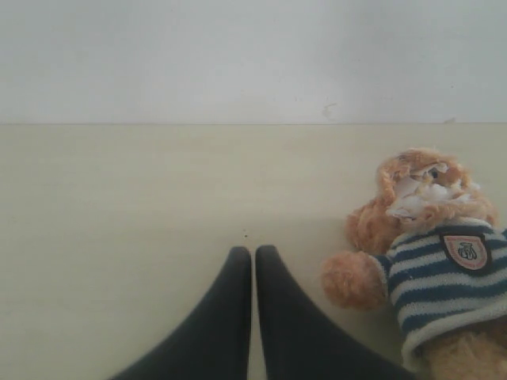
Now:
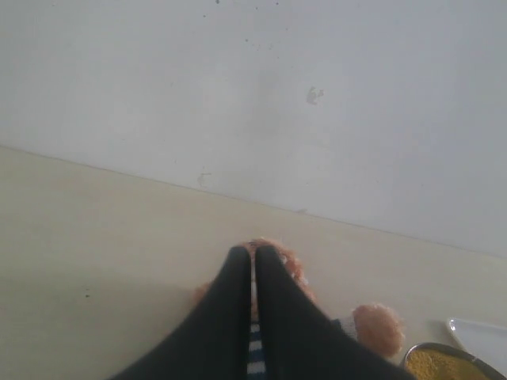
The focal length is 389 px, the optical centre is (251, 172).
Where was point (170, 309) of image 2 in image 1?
[326, 238]
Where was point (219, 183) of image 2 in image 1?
[346, 111]
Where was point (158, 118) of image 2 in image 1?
[269, 59]
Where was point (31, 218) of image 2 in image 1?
[182, 178]
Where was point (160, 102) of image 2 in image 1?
[267, 41]
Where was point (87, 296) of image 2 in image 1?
[246, 236]
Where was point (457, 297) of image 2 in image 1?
out of view
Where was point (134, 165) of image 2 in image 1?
[257, 113]
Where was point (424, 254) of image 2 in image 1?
out of view
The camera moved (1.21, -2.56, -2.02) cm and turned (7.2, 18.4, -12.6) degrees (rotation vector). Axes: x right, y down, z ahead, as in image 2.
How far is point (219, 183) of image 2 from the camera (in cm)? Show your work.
Same point in image 1: (346, 111)
Lens distortion: small
Without the rotation = (346, 111) rotated by (-7.2, -18.4, 12.6) degrees = (225, 169)
Shift in y = 169 - 183 = -14 px
Pixels from centre = 169 - 172 = -3 px
Depth = (focal length * move down - pixels from centre * move ahead) / shift = (389 * (-2.56) - (-3) * (-2.02)) / (-14) = (-995.84 - 6.06) / (-14) = -1001.9 / (-14) = 71.6 cm
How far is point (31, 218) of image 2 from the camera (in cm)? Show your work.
Same point in image 1: (182, 178)
Lens distortion: small
Without the rotation = (182, 178) rotated by (-7.2, -18.4, 12.6) degrees = (35, 199)
Shift in y = 199 - 218 = -19 px
Pixels from centre = 199 - 172 = 27 px
Depth = (focal length * move down - pixels from centre * move ahead) / shift = (389 * (-2.56) - 27 * (-2.02)) / (-19) = (-995.84 - (-54.54)) / (-19) = -941.3 / (-19) = 49.5 cm
